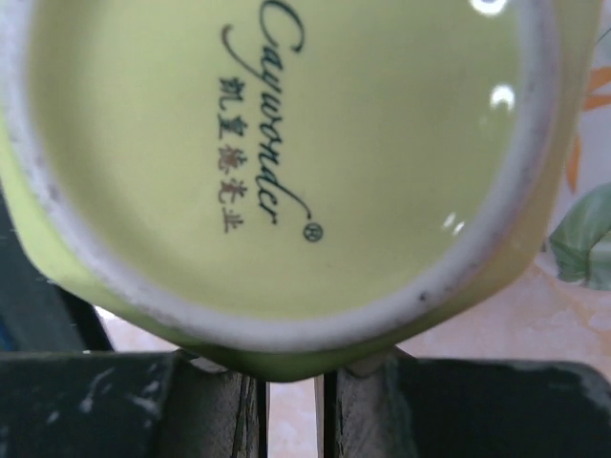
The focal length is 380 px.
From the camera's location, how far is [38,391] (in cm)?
3.2

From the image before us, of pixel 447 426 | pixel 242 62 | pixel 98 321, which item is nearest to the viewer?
pixel 447 426

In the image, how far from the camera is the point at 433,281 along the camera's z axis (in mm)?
61

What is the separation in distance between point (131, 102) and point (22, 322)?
265 mm

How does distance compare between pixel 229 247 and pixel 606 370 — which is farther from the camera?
pixel 606 370

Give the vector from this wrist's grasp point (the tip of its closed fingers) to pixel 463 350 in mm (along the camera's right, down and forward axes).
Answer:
(83, 40, 38)

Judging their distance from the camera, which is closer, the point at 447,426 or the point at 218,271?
the point at 447,426

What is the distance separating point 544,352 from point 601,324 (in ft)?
0.089

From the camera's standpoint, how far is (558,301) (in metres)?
0.169

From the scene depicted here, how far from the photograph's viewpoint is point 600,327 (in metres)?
0.168

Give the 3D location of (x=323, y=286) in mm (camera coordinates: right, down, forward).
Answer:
(3, 9, 61)

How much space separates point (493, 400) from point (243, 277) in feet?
0.129

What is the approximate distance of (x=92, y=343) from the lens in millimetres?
247

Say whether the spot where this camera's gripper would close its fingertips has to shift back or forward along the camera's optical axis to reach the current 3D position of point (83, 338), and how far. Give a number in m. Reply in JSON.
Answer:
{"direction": "forward", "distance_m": 0.097}

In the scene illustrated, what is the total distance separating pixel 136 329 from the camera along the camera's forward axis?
233 millimetres

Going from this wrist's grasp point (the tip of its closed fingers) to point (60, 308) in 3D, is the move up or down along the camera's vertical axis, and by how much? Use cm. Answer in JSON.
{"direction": "down", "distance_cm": 3.0}

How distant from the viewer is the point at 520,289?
0.172m

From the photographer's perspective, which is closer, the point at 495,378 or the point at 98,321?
the point at 495,378

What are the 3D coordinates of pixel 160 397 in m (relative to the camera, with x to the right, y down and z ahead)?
(-0.012, 0.014, 0.032)

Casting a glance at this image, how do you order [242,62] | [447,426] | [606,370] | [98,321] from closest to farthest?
1. [447,426]
2. [242,62]
3. [606,370]
4. [98,321]

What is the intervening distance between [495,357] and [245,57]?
0.626 ft

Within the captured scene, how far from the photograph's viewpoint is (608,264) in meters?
0.152

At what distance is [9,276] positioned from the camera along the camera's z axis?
24.0cm

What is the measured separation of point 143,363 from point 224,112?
0.128 feet

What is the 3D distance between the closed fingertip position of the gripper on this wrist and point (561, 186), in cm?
11.6

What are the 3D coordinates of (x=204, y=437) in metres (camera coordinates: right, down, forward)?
(-0.008, 0.017, 0.030)
